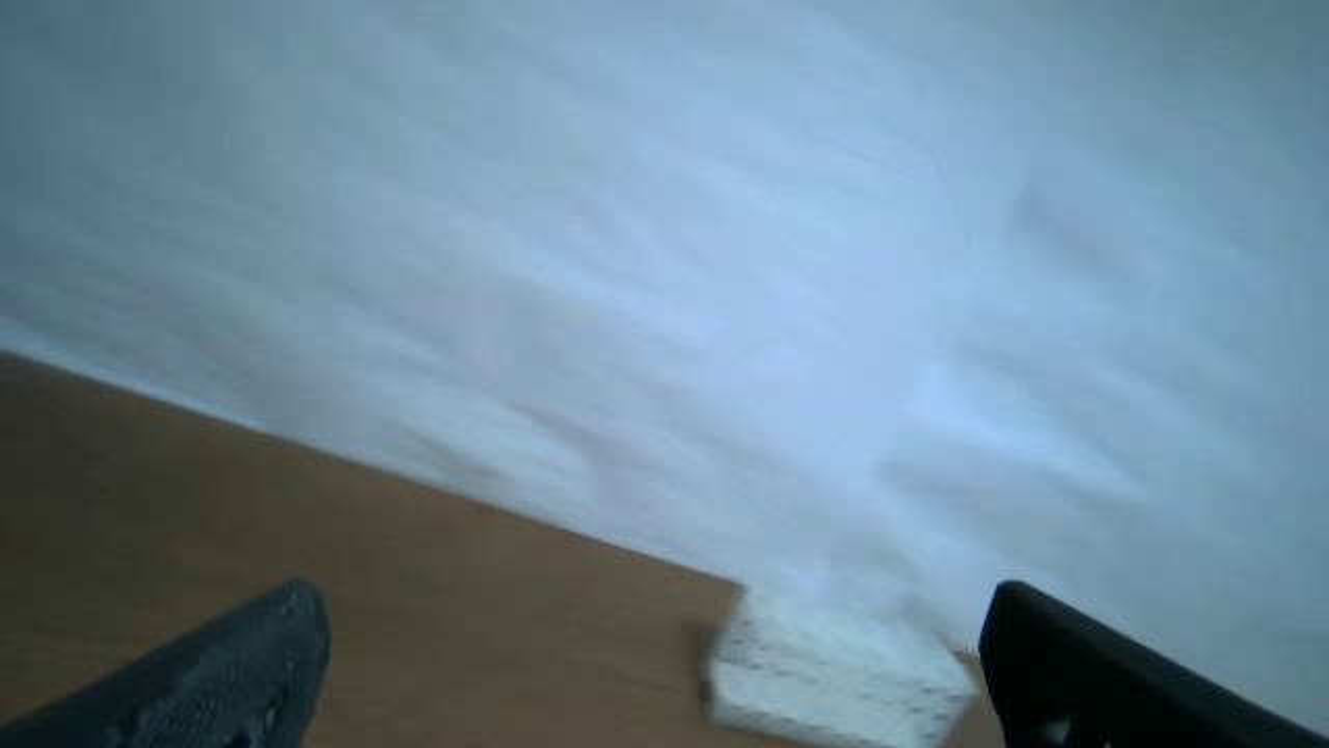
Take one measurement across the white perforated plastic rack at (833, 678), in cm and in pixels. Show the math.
True size ≈ 19.3 cm
Edges: (713, 654), (968, 703)
Apparent size = √((968 − 713)² + (703 − 654)²) = 260 px
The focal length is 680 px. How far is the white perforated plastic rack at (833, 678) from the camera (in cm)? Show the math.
Distance from the camera = focal length × true size / apparent size = 680 × 19.3 / 260 = 50.5 cm
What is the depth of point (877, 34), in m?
0.53
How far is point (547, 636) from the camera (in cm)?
52.2
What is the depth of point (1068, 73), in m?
0.55
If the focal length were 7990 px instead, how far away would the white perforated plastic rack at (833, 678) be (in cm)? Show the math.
Distance from the camera = focal length × true size / apparent size = 7990 × 19.3 / 260 = 593.1 cm
